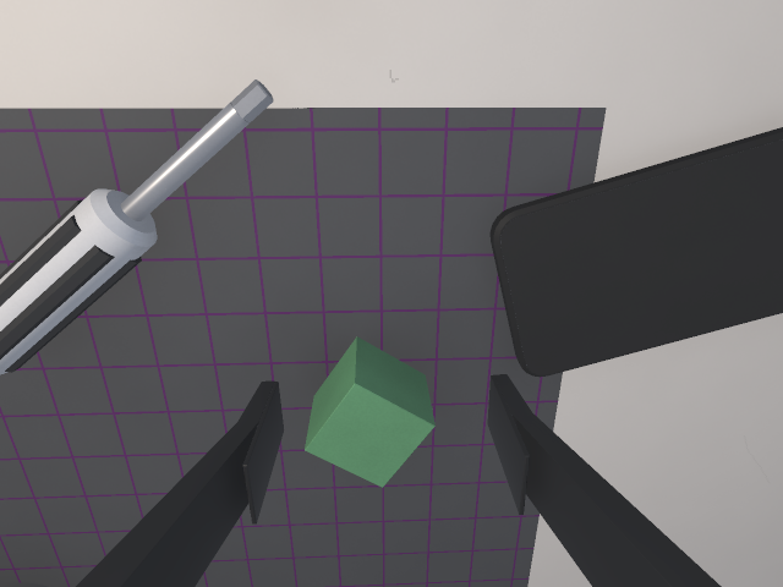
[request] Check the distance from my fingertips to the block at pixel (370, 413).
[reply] The block at pixel (370, 413) is 0.9 cm away.
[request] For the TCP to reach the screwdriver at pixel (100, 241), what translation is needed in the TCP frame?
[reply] You'd move 8.4 cm to the left, 5.9 cm up and 0.2 cm back.
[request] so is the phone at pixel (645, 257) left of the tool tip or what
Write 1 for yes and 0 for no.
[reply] 0
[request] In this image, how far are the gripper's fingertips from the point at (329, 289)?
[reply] It measures 4.6 cm.
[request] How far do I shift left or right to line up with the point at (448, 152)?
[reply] It's 2.1 cm to the right.
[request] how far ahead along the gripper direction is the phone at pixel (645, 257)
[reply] Around 1.7 cm to go.
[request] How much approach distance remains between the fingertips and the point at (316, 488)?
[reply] 2.7 cm from the fingertips.
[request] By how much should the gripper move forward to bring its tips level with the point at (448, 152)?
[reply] 2.2 cm more.
